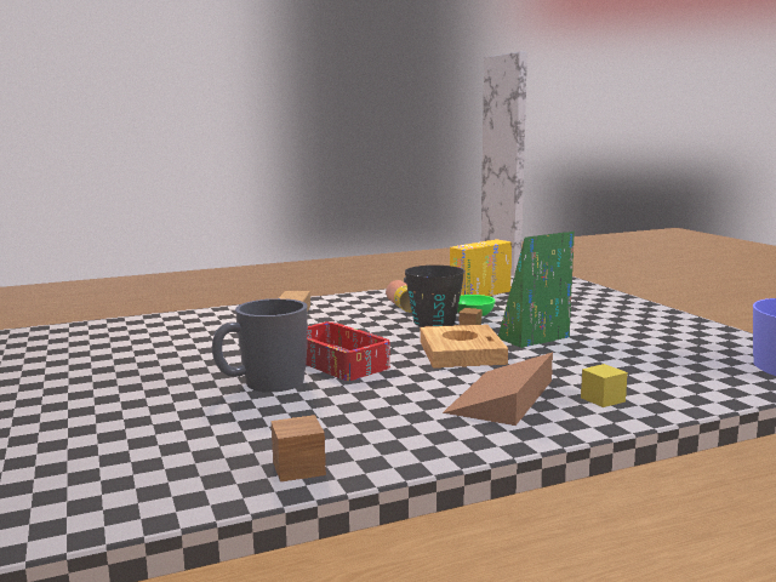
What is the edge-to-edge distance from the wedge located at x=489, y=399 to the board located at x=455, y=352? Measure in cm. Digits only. 1.9
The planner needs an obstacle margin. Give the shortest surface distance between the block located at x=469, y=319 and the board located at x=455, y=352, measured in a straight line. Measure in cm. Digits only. 3.7
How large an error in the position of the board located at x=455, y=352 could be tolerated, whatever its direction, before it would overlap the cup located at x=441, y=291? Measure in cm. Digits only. 5.2
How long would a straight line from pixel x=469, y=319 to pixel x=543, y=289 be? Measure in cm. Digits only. 11.2
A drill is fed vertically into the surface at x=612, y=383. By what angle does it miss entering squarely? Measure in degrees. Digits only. 89
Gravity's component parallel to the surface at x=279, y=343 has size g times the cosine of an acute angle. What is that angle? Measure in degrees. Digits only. 3
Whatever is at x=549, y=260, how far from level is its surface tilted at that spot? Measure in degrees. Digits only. 90
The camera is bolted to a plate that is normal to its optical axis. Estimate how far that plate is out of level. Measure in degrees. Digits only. 77
